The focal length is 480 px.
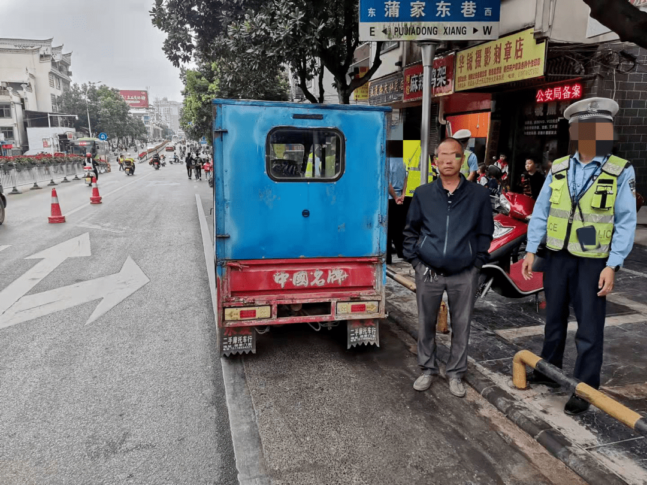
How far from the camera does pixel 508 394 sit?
3846mm

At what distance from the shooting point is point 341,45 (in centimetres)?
1191

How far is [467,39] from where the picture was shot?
661 centimetres

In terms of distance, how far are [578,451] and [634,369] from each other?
163 cm

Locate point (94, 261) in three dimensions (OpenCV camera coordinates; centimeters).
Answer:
(-401, 34, 840)

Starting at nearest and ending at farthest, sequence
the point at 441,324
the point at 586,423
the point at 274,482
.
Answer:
the point at 274,482 < the point at 586,423 < the point at 441,324

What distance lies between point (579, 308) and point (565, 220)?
25.4 inches

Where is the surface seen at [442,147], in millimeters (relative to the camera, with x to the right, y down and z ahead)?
(915, -731, 3684)

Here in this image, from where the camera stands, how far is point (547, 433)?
3279 millimetres

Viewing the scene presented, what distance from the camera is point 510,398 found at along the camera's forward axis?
3.77m

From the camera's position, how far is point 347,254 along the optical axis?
4582 mm

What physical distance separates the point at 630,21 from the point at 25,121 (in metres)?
68.1

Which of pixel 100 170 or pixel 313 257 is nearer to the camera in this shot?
pixel 313 257

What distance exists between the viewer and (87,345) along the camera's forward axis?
4.92 m

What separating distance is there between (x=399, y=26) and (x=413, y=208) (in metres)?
3.68

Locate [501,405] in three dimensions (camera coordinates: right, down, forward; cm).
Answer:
(138, 127, 372)

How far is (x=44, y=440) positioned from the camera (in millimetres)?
3295

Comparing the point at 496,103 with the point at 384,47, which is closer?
the point at 496,103

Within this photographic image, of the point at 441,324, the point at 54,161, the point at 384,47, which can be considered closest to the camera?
the point at 441,324

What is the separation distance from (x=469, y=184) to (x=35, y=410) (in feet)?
12.5

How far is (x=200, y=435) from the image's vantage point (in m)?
3.38

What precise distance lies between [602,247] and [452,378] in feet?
5.17

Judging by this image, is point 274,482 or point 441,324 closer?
point 274,482
